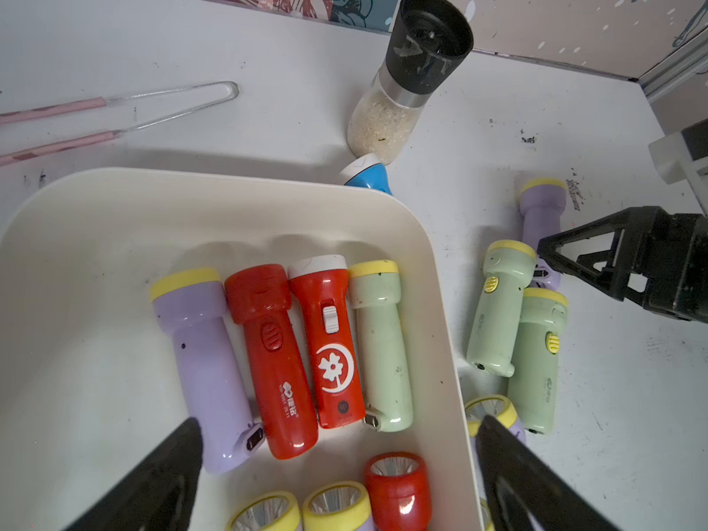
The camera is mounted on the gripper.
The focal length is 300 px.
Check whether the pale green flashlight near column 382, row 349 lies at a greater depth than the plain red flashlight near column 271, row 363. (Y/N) Y
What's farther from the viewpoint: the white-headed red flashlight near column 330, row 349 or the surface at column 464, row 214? surface at column 464, row 214
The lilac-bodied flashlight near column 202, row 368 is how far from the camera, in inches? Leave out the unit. 7.3
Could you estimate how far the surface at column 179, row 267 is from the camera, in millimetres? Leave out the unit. 229
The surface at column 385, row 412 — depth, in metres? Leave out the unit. 0.221
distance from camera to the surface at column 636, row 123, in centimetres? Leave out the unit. 53.5
